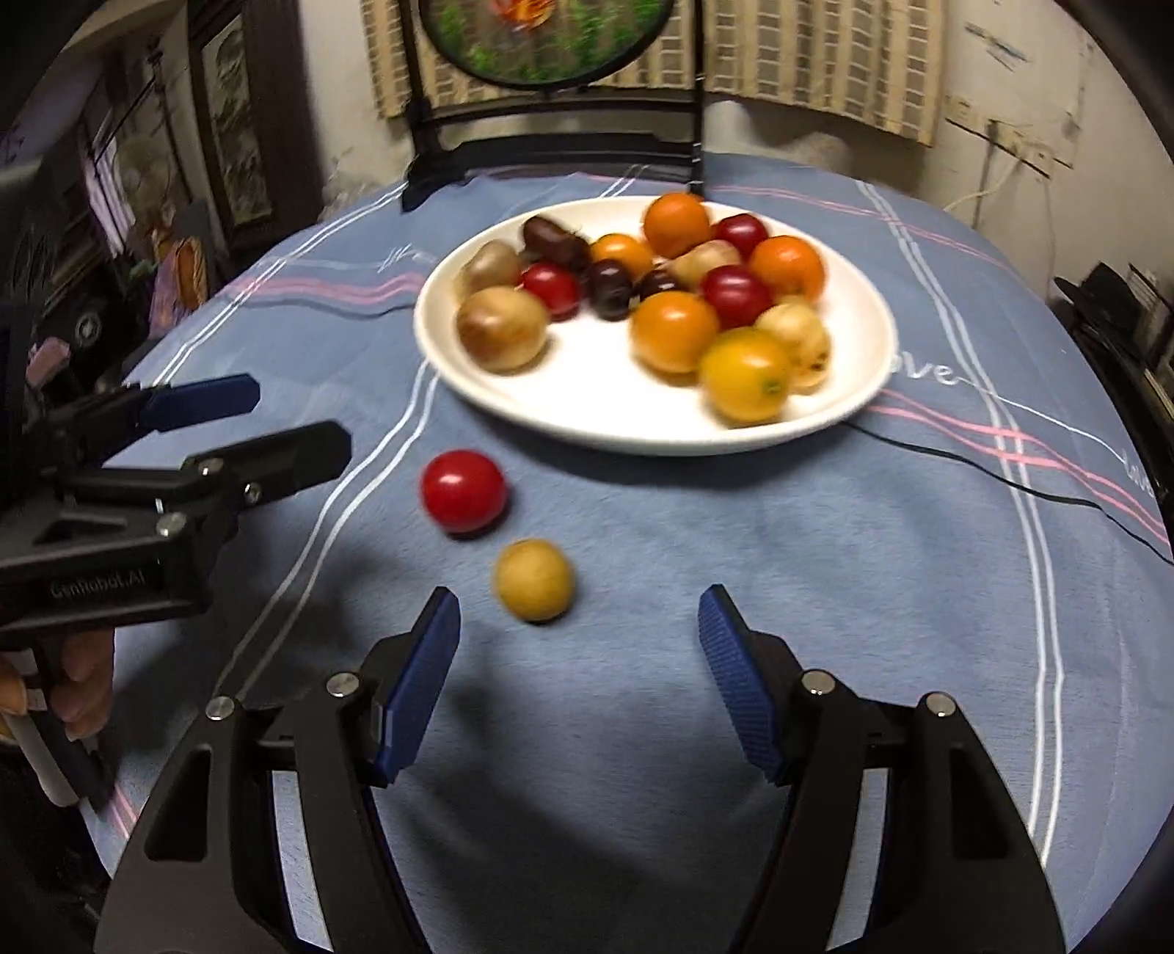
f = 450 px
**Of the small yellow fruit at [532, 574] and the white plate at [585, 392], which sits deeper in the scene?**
the white plate

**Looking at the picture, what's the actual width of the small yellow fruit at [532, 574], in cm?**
Something like 2.4 centimetres.

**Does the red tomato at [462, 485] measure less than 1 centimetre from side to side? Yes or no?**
no

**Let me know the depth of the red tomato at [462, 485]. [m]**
0.149 metres.

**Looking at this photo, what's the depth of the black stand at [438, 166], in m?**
That's 0.463 metres.

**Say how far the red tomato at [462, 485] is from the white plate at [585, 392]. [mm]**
approx 77 millimetres

